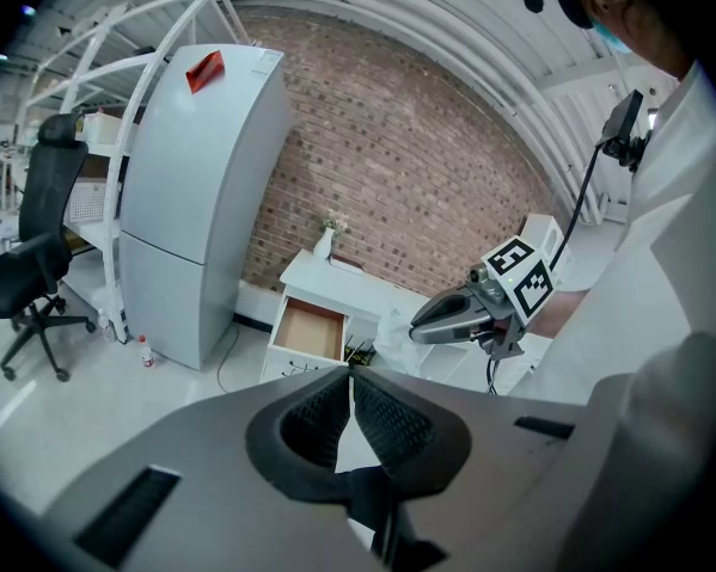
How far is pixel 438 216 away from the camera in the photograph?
1354 millimetres

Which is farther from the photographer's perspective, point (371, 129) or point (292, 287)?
point (371, 129)

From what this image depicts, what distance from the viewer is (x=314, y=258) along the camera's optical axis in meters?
1.174

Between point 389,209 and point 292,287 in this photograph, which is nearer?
point 292,287

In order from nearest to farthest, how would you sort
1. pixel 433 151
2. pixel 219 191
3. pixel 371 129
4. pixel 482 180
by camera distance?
pixel 219 191 < pixel 371 129 < pixel 433 151 < pixel 482 180

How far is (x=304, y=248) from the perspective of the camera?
1281 millimetres

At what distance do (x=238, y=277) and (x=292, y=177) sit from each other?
2.638ft

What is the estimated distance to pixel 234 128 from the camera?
0.425 m

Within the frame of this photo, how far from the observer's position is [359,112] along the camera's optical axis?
0.969m

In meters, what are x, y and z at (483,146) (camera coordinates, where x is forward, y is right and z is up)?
(1.165, 1.124, 1.228)

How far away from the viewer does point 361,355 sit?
1624 mm

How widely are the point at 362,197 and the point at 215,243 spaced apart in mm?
972

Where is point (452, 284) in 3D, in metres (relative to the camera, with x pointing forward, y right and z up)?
(1.633, 0.907, 0.007)

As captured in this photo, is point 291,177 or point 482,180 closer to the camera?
point 291,177

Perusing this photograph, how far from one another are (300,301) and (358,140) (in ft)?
3.765

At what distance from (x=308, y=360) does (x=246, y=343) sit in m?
0.901

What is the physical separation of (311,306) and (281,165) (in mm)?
975

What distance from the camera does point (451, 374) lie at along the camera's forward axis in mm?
1161

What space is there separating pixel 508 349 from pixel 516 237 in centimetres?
16.7

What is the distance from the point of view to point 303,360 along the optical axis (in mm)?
659

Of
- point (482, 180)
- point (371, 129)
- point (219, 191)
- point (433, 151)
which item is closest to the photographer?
point (219, 191)

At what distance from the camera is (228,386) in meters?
0.868

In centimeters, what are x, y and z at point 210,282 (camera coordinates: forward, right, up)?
(72.8, -70.8, 1.2)
